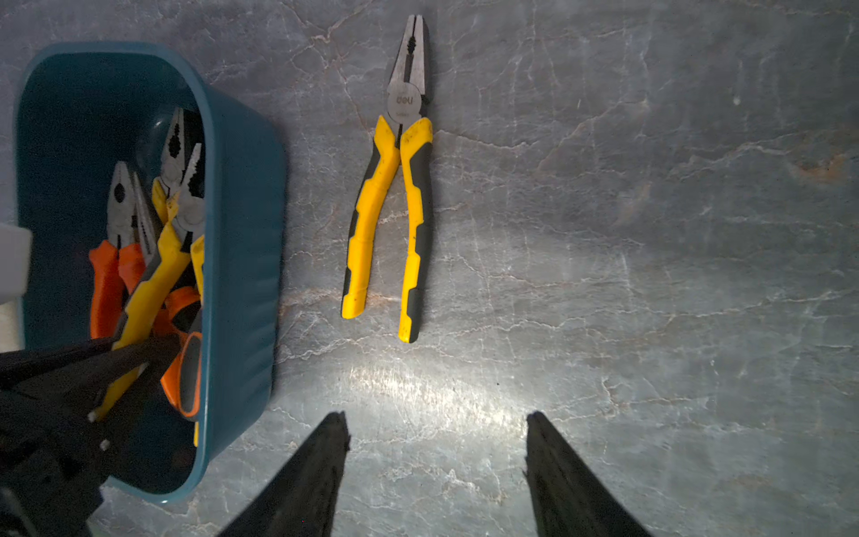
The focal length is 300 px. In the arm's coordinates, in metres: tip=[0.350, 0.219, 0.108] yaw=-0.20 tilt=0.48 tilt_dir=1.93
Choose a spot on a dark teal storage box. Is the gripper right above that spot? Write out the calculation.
Dark teal storage box: at (242, 233)
Going straight down, the gripper lands at: (474, 338)
Error right in the picture ≈ -0.130 m
Error up in the picture ≈ 0.059 m
Picture right, in the arm's axes = (cos(yaw), sin(yaw)) = (cos(-0.20), sin(-0.20)) = (0.980, -0.199)
Picture up, in the arm's axes = (-sin(yaw), cos(yaw)) = (0.199, 0.980)
Move = error right · picture right + error up · picture up = -0.130 · (0.980, -0.199) + 0.059 · (0.199, 0.980) = (-0.116, 0.084) m
Goal = tip + move = (0.350, 0.219) + (-0.116, 0.084) = (0.234, 0.303) m
Length of the move = √((-0.116)² + 0.084²) = 0.143 m
Lined up (within 0.02 m)? 0.143 ≥ 0.02, so no
